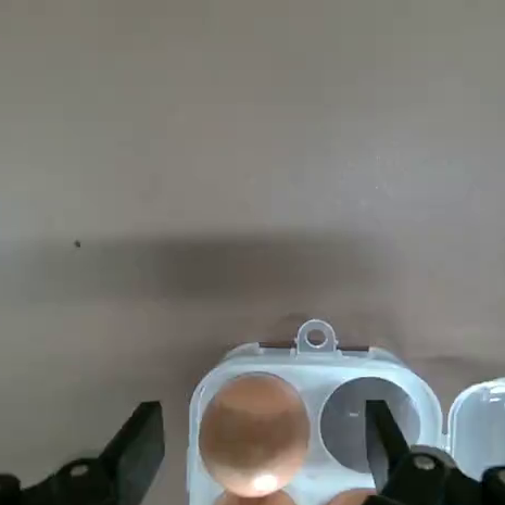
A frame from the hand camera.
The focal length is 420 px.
Prompt: To grasp the brown egg at (257, 419), what opening width is needed (millimeters)?
Response: ~42 millimetres.

Prompt: Find the depth of the brown egg at (257, 419). Measure in millimeters.
Response: ~156 millimetres.

